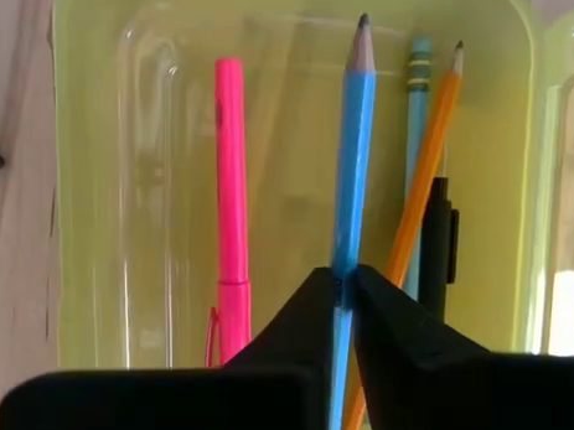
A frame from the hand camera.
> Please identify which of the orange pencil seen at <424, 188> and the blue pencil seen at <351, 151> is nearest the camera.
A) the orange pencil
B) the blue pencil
B
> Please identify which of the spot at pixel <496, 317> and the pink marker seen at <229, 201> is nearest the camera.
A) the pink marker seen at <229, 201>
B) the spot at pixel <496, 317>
A
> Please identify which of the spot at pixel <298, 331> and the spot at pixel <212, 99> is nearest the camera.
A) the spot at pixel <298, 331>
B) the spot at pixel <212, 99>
A
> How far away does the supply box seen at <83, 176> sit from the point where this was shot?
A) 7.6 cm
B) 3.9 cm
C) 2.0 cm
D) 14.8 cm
D
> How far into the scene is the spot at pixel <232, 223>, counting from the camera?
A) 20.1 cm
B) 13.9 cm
B
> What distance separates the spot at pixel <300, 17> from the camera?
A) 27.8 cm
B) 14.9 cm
B
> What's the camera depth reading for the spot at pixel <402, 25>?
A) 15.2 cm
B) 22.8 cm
A
